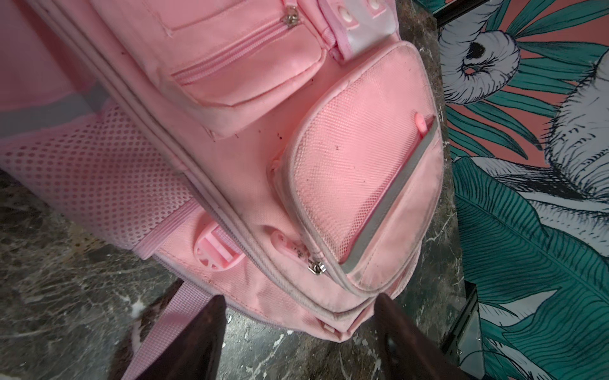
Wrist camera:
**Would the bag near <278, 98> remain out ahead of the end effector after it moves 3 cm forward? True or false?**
True

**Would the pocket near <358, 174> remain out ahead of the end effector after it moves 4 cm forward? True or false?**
True

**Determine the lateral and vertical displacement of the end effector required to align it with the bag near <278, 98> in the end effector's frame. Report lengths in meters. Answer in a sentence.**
The sideways and vertical offset from the gripper's axis to the bag near <278, 98> is 0.011 m to the left and 0.073 m up.

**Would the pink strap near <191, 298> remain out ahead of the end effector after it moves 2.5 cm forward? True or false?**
True

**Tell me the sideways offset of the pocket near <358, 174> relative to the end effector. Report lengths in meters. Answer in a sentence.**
The left-right offset of the pocket near <358, 174> with respect to the end effector is 0.048 m to the right.

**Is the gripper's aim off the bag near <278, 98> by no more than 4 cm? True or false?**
False

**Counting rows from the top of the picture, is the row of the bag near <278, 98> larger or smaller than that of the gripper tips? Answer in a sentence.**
The row number is smaller for the bag near <278, 98>.

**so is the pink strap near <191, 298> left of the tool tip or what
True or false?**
True

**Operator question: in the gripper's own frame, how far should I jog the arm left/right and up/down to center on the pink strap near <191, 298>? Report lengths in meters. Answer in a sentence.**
The in-plane displacement from the gripper axis to the pink strap near <191, 298> amounts to 0.082 m to the left and 0.062 m down.

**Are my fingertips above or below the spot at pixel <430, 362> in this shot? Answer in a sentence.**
The fingertips appear above the spot at pixel <430, 362> in the shot.

